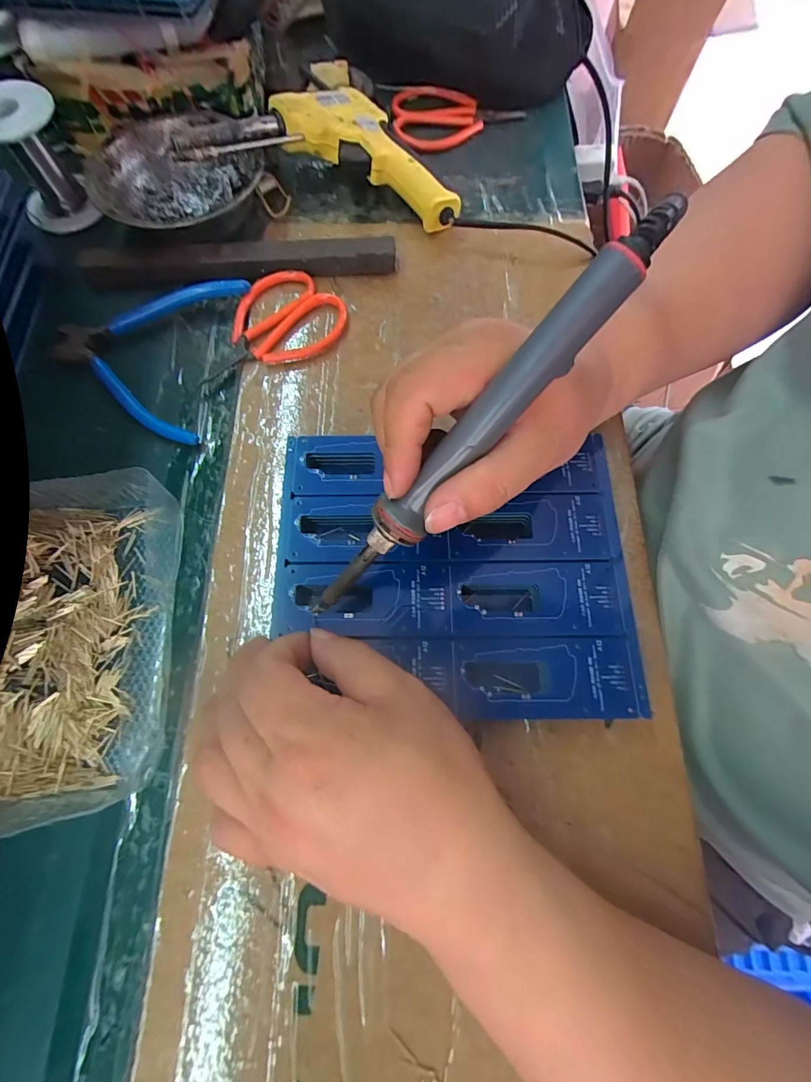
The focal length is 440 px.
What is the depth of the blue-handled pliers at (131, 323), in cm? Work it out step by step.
Edge pixels: (54, 357), (250, 285)
Physical span across the view ≈ 14.5 cm
Span in pixels = √((250 − 54)² + (357 − 285)²) = 209 px
Depth = focal length × physical span ÷ span in pixels = 440 × 14.5 ÷ 209 = 30.5 cm
